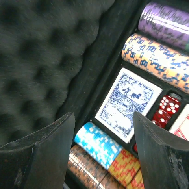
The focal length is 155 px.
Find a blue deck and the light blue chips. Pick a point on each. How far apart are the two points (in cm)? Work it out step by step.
Blue deck: at (126, 102), depth ~ 22.3 cm
Light blue chips: at (97, 143), depth ~ 22.0 cm
Offset across the image ~ 7.2 cm
Depth offset = 22.3 - 22.0 = 0.3 cm
Straight-line distance = sqrt(offset across the image**2 + depth offset**2) = sqrt(7.2**2 + 0.3**2) = 7.2 cm
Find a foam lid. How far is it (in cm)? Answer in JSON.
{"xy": [34, 59], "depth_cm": 18.4}
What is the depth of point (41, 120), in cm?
22.9
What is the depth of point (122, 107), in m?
0.226
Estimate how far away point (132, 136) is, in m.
0.219
